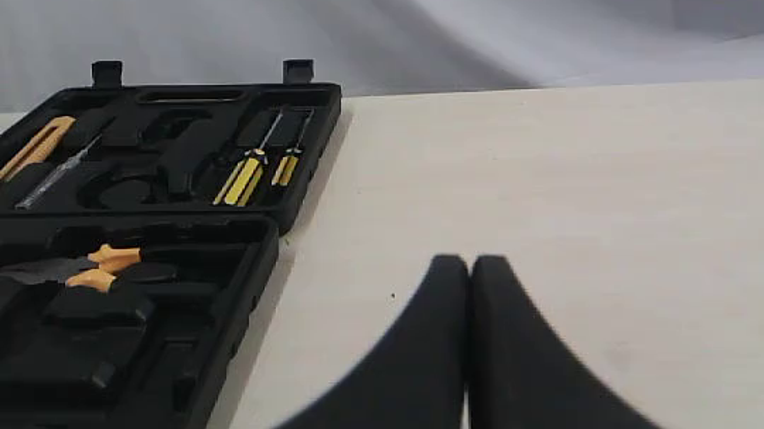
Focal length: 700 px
the toolbox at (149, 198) offset from the jaw tips along pointing direction (m): 0.364
sideways alignment to the toolbox (m; positive means right): -0.218
